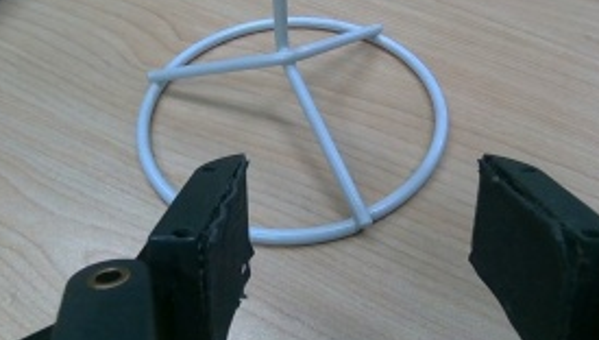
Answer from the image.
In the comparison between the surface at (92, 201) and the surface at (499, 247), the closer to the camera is the surface at (499, 247).
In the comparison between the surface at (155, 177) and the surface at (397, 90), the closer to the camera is the surface at (155, 177).
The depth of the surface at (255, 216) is 18 cm.
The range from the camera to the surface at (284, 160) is 20 cm.
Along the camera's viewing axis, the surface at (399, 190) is 18 cm out.
